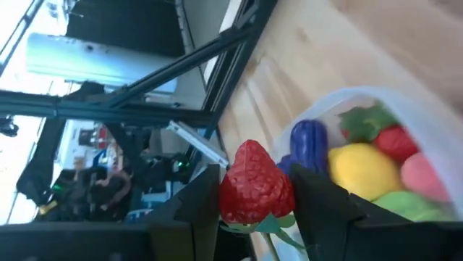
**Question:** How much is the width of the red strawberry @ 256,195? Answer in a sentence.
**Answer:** It's about 2.8 cm across.

